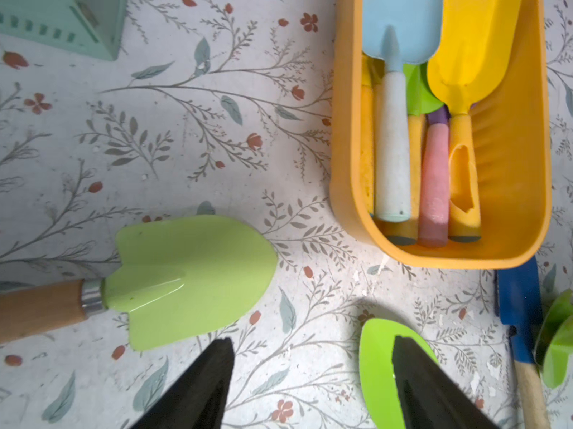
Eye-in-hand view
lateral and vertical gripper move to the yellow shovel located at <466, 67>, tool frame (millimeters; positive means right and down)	[141, -101]
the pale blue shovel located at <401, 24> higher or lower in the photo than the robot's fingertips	higher
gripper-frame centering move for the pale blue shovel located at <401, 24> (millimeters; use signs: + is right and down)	[74, -128]
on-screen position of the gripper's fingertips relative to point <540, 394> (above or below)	above
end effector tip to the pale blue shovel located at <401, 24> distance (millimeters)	226
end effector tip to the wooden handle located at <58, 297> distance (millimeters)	136
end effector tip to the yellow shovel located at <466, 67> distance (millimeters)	254
